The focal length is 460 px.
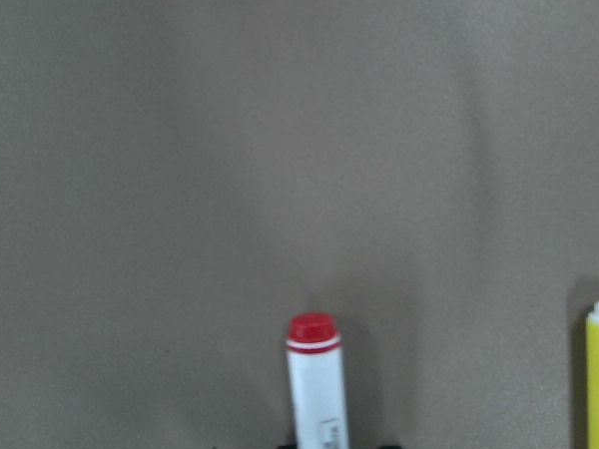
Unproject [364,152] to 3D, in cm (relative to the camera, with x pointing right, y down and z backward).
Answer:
(1.9, -2.1, -13.6)

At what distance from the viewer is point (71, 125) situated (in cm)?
14.3

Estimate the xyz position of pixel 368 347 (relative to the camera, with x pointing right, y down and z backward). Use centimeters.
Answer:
(2.1, 3.8, -14.2)

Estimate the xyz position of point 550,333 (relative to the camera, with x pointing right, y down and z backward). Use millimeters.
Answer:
(75, 33, -137)

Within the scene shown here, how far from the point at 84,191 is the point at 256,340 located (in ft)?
0.233

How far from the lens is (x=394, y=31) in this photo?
132 millimetres

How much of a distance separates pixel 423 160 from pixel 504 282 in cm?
4.4

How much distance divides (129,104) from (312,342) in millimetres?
89

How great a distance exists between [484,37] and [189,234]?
104mm

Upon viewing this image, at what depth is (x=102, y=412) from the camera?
152 mm

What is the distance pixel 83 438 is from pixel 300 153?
118 mm

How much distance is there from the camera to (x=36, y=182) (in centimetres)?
14.6

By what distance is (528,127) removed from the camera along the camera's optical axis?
132 mm

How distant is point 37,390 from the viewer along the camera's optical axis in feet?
0.503

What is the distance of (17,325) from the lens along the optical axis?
0.497 feet

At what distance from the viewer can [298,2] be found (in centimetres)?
13.4

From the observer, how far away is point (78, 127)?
143mm
